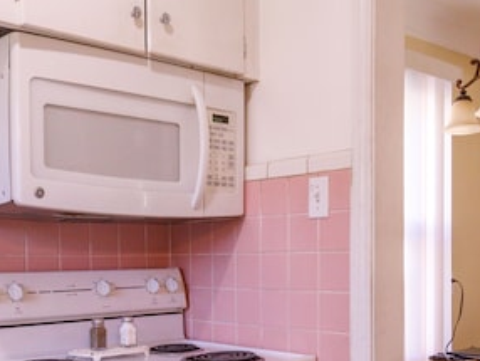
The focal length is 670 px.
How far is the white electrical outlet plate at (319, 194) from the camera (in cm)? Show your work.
Edges: (319, 175), (319, 218)
Actual size ≈ 11.6 cm
Apparent size = 218 - 175 = 43 px
Depth = focal length * actual size / apparent size = 670 * 11.6 / 43 = 180.7 cm
